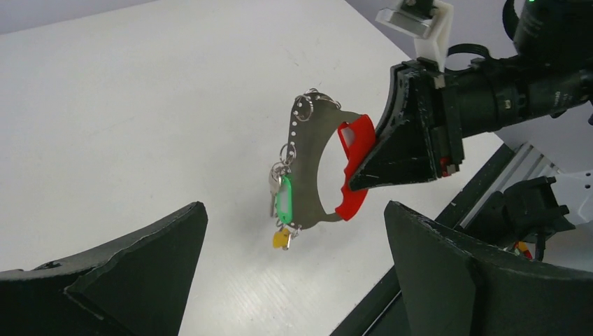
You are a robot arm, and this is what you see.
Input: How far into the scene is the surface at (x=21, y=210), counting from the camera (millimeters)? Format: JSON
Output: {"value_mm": 387}
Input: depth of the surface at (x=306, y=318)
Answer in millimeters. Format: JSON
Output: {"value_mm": 400}
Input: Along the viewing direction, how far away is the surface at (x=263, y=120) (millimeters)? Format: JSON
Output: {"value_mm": 538}
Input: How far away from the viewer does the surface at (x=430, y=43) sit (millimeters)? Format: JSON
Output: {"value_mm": 223}
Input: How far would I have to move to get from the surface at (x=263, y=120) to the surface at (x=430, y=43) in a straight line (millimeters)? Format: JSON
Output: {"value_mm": 354}
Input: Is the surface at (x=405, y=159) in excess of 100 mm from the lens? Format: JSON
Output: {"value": true}
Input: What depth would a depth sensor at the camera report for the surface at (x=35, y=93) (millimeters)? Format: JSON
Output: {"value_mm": 470}
